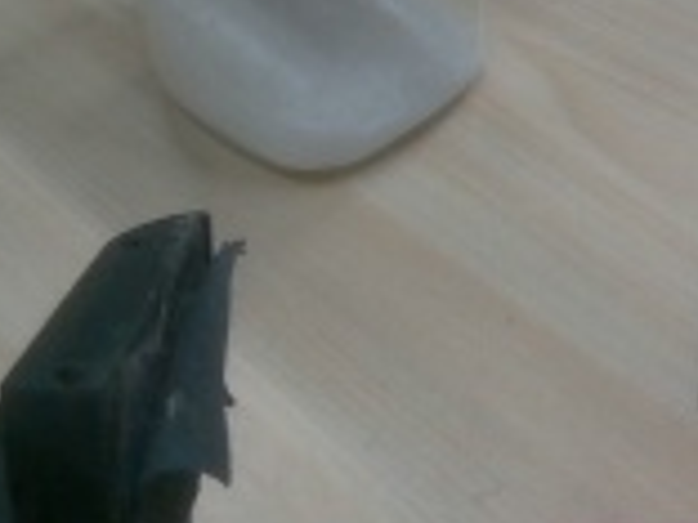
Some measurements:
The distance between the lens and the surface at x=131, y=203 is 22.8 centimetres.
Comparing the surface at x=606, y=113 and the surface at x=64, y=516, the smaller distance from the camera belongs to the surface at x=64, y=516.
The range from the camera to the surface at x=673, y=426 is 18.4 centimetres.
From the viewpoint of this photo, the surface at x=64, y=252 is 21.9 centimetres away.
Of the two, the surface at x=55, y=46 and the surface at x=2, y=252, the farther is the surface at x=55, y=46.
